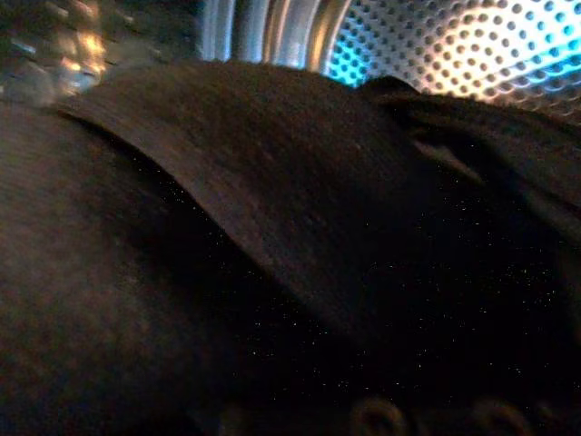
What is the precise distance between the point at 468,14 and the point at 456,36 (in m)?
0.02

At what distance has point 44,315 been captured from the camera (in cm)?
6.1

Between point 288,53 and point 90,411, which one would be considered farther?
point 288,53

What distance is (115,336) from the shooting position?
6.1cm

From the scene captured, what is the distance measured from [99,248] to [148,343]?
19 millimetres

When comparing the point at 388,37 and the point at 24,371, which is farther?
the point at 388,37

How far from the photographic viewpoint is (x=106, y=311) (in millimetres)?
62

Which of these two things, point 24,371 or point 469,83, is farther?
point 469,83

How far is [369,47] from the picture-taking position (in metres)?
0.42

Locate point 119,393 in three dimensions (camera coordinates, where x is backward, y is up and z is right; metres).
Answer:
(-0.060, -0.030, -0.028)

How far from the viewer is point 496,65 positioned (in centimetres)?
36.0

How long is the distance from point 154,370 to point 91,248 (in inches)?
0.93

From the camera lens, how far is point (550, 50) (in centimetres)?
33.4

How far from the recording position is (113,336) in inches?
2.41

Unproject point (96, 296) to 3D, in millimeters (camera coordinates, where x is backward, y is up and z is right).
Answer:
(-62, -14, -33)

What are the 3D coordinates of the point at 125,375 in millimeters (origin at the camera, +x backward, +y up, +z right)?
(-61, -27, -27)

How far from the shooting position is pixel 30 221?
65 mm

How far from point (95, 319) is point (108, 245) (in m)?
0.01

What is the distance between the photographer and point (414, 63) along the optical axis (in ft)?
1.32
